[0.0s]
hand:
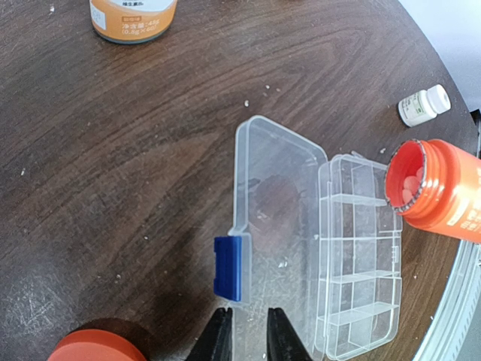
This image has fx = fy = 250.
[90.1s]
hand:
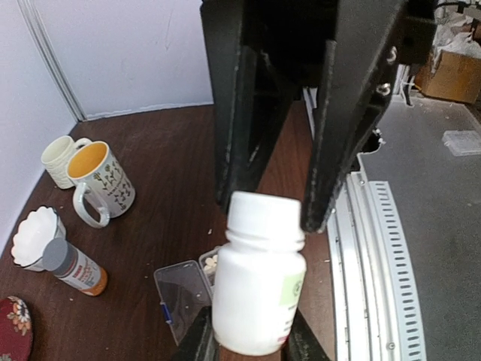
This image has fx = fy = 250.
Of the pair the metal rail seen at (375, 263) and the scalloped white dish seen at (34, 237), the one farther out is the scalloped white dish.
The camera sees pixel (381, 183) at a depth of 416 mm.
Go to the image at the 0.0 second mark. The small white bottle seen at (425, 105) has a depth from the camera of 187 mm.
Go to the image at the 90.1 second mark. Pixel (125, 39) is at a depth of 540 mm.
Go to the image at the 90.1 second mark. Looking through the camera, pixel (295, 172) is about 455 mm away.
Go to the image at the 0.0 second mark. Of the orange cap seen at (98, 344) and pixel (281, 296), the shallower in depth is the orange cap seen at (98, 344).
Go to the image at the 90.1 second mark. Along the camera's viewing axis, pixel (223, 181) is 82 mm out.
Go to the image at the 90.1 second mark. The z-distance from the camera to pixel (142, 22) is 507 mm.
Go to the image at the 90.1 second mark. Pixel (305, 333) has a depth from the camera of 71 mm.
